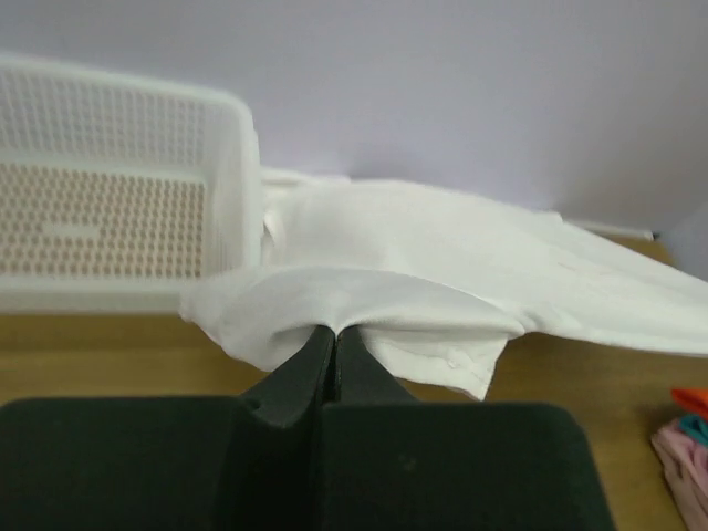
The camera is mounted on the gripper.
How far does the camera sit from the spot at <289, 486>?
Roughly 5.6 centimeters from the viewpoint.

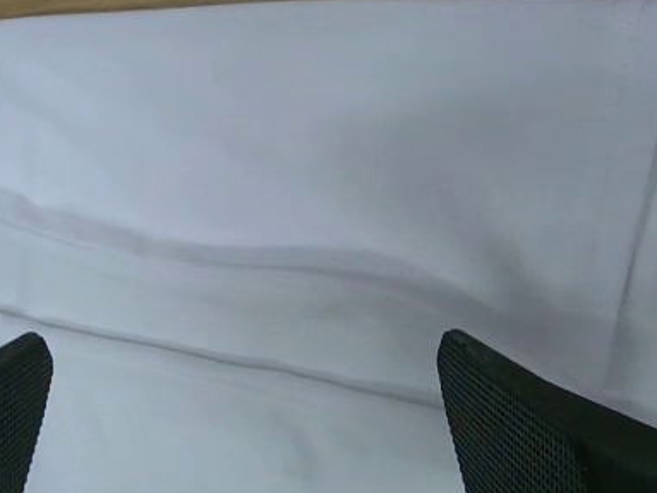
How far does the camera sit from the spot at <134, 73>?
Roughly 26.0 centimeters from the viewpoint.

